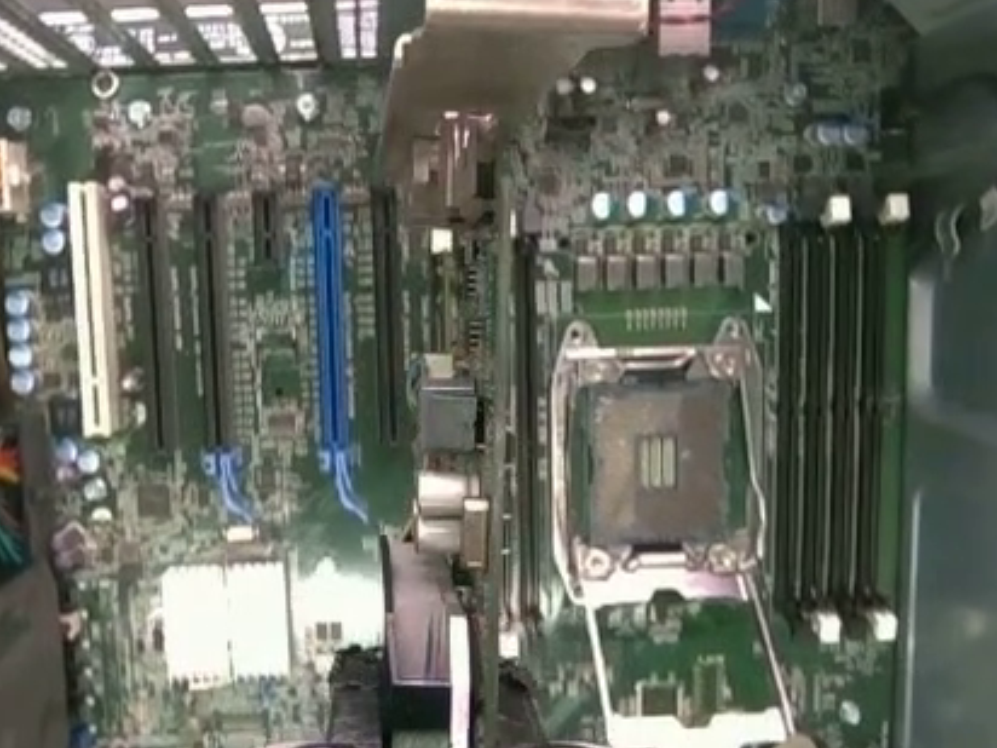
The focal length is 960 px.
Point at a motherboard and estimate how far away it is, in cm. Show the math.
Position in the image: (245, 342)
Edge pixels: (15, 390), (898, 398)
Apparent size = sqrt((898 - 15)^2 + (398 - 390)^2) = 883 px
Physical size: about 31.5 cm
Depth = focal length * physical size / apparent size = 960 * 31.5 / 883 = 34.2 cm
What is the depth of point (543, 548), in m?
0.347
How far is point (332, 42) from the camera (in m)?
0.298
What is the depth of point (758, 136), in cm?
33.2
